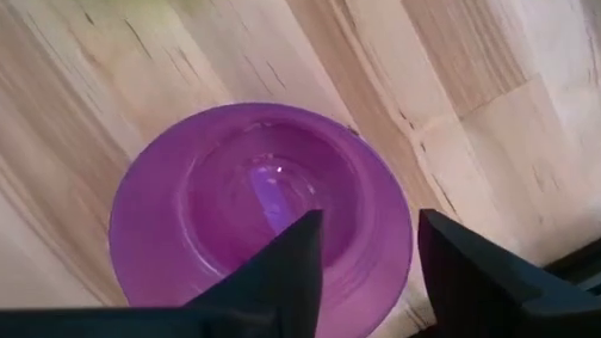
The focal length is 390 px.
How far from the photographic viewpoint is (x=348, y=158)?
0.639 ft

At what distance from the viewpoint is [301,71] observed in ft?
0.603

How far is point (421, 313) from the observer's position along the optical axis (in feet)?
0.737

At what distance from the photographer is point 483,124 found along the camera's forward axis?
19.0 centimetres

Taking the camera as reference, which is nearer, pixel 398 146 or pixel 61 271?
pixel 398 146

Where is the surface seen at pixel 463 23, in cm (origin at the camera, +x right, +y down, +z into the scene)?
(7.7, -6.9, 17.4)

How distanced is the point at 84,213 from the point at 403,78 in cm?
17.5

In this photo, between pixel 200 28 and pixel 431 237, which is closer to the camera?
pixel 431 237

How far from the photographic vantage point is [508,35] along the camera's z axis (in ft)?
0.575

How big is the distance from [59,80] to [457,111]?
0.623ft

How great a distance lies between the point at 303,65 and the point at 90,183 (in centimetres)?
12.2

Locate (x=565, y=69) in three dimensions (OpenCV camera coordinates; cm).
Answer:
(13.2, -4.9, 17.9)

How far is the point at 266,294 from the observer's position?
63 mm

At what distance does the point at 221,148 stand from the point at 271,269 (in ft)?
0.430

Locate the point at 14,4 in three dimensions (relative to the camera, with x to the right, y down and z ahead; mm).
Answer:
(-123, -71, 177)

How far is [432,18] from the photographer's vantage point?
0.174 m

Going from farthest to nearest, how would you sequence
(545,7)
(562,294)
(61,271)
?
1. (61,271)
2. (545,7)
3. (562,294)

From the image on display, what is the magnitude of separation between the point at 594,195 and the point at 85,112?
268 mm

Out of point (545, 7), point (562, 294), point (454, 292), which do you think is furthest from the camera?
point (545, 7)

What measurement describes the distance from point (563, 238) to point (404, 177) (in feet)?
0.335

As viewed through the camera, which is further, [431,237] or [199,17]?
[199,17]

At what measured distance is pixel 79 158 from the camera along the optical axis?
0.654 feet

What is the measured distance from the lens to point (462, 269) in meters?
0.074
